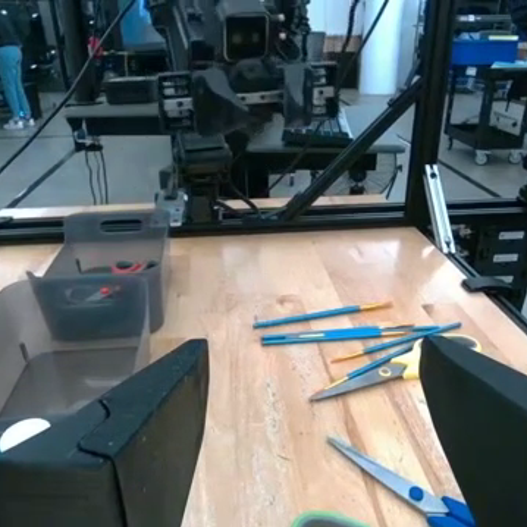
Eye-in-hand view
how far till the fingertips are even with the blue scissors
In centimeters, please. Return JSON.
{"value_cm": 15.3}
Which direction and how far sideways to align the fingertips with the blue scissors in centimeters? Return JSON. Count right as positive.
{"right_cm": 11.5}
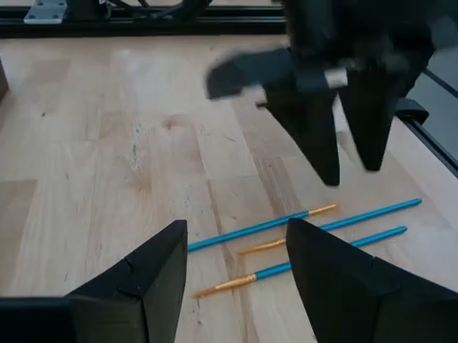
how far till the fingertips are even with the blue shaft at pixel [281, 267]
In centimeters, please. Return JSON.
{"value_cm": 8.0}
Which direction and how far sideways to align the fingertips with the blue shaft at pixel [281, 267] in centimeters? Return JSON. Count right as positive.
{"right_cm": 4.1}
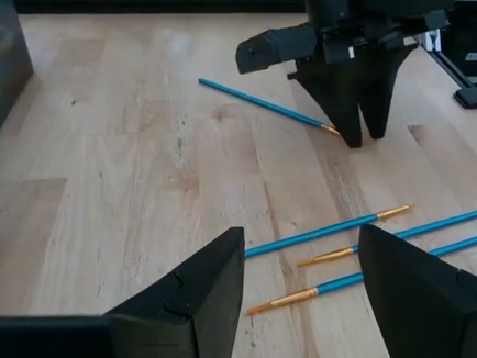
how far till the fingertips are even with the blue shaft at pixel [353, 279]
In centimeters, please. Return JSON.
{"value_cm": 8.2}
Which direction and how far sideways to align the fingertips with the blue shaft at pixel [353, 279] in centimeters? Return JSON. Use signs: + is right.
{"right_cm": 4.1}
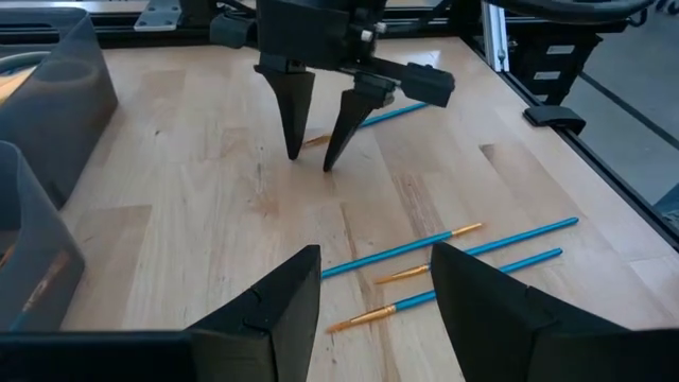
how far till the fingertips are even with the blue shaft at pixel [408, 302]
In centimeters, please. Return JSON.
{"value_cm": 7.7}
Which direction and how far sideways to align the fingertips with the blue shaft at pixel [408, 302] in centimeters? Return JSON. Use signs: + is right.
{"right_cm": 3.0}
